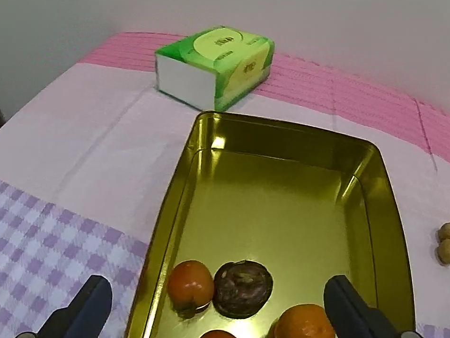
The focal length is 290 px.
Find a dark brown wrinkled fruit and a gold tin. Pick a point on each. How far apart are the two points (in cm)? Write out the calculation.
Dark brown wrinkled fruit: pixel (242, 283), depth ≈ 18.3 cm
Gold tin: pixel (300, 200), depth ≈ 25.7 cm
Gap across the image ≈ 7.9 cm
Depth gap = 25.7 - 18.3 = 7.4 cm
Straight-line distance = √(gap across the image² + depth gap²) = √(7.9² + 7.4²) = 10.8 cm
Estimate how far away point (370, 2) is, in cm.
32.3
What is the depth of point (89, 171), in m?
0.265
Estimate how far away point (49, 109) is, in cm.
33.0
